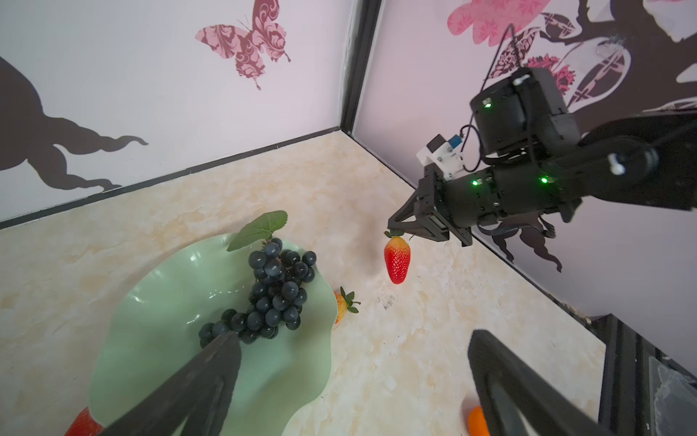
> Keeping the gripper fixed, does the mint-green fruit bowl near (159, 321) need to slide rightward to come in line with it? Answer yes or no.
Yes.
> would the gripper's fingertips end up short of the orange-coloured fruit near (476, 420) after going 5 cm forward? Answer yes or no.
Yes.
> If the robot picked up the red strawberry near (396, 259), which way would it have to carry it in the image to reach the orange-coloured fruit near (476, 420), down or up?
Down.
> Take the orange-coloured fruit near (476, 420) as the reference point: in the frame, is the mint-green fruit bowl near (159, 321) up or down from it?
Up.
